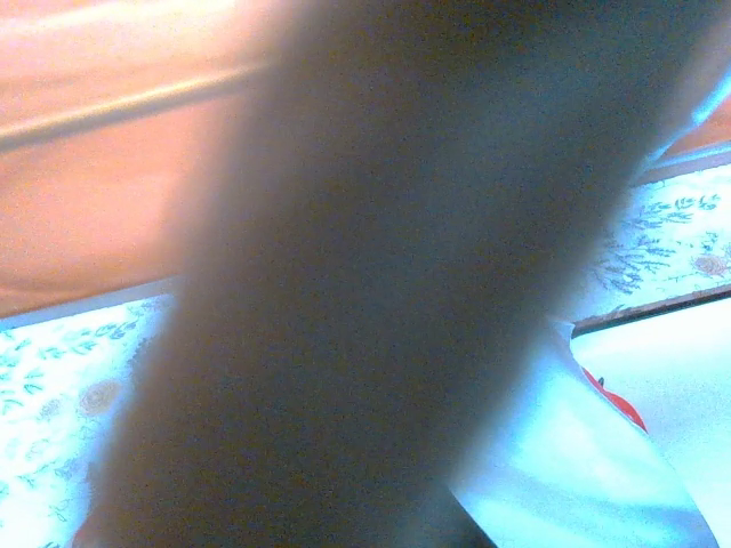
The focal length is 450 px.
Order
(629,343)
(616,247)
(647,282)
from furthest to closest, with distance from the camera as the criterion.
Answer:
(616,247) → (647,282) → (629,343)

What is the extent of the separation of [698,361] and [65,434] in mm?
523

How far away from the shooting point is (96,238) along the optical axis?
469 millimetres

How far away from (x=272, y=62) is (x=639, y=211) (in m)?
0.38

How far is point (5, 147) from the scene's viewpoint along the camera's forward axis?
38.7 cm

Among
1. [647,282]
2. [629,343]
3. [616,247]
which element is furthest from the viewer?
[616,247]

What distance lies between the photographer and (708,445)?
0.979 feet

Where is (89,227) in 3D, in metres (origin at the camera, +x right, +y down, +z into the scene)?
(-0.287, -0.047, 0.458)

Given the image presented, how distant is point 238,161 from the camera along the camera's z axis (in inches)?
17.13

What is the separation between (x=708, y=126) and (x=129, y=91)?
601 millimetres

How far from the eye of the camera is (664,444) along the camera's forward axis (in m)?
0.30

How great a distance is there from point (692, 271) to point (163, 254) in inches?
20.84

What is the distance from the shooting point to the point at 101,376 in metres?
0.42

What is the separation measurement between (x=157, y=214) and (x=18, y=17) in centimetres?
19.0

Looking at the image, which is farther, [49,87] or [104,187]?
[104,187]

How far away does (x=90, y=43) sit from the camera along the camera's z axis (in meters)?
0.34

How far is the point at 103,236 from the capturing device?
1.539 ft

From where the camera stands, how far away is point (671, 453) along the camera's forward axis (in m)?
0.30

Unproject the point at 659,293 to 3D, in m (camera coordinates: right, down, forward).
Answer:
(0.255, 0.018, 0.383)

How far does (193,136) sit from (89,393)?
25.6 cm

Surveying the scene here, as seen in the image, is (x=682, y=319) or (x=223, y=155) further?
(x=223, y=155)

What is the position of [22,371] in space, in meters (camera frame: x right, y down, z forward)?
(-0.341, 0.098, 0.437)

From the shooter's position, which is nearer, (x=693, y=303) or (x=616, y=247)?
(x=693, y=303)
